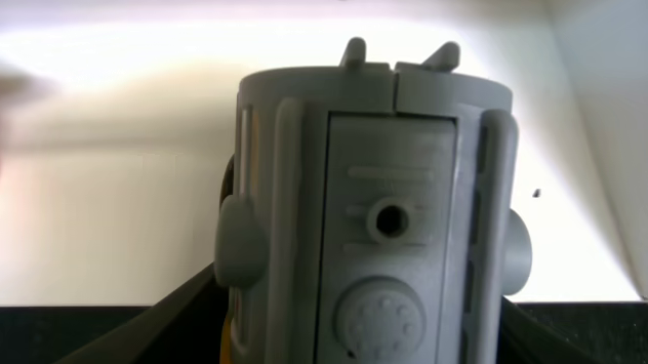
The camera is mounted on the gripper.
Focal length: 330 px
pixel 270,256 z-depth (inches) = 2
the grey robot toy located at 370,219 depth value (inches) = 2
real distance pixel 540,227 to the grey robot toy located at 370,219 (inches) = 4
depth separation pixel 544,340 to pixel 476,22 (inches) = 4
